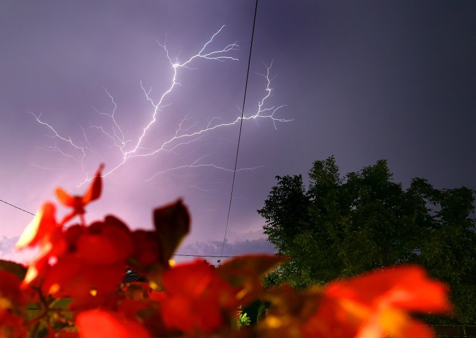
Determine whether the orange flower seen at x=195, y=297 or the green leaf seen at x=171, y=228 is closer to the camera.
The orange flower.
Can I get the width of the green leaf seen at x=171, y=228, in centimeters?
1.8 cm.
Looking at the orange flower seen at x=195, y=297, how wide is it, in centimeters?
3.2 cm.
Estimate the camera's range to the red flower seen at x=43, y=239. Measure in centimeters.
24.1 cm.
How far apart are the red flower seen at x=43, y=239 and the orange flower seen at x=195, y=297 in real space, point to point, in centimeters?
8.6 cm.
